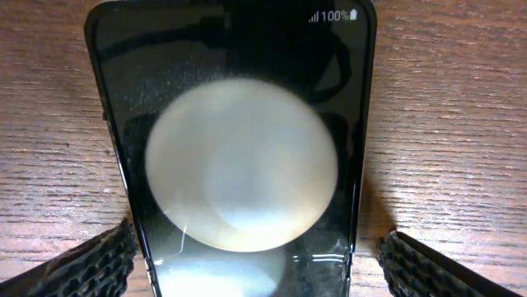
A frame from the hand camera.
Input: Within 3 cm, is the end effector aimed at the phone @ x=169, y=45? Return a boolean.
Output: False
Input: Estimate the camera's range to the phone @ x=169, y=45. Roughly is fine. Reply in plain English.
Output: 7 cm from the camera.
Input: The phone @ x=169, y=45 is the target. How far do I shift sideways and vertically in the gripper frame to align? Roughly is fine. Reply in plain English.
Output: Move the gripper 2 cm to the left and 7 cm up.
